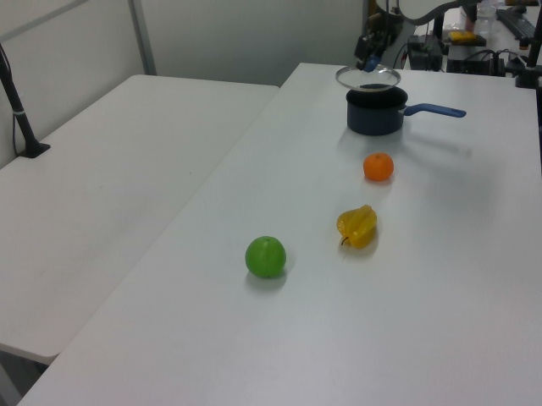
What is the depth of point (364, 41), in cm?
124.2
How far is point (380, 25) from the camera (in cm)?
122.2
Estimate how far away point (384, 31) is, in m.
1.230
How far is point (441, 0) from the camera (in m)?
1.005
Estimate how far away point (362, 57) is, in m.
1.276
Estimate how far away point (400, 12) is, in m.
1.068
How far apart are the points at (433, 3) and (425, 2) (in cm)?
1.5
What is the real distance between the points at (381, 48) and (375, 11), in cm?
13.6
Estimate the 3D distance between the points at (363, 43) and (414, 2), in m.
0.225
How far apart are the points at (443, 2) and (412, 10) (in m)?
0.063
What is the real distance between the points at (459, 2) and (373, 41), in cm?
29.4
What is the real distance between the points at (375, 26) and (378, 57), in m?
0.135
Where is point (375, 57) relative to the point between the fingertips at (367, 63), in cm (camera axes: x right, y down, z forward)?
2.2, -1.9, 1.1
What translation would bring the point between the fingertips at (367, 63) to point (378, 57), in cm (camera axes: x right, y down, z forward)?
2.7, -1.9, 0.4
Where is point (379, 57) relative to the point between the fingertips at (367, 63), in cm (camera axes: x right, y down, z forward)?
3.1, -1.8, -0.1
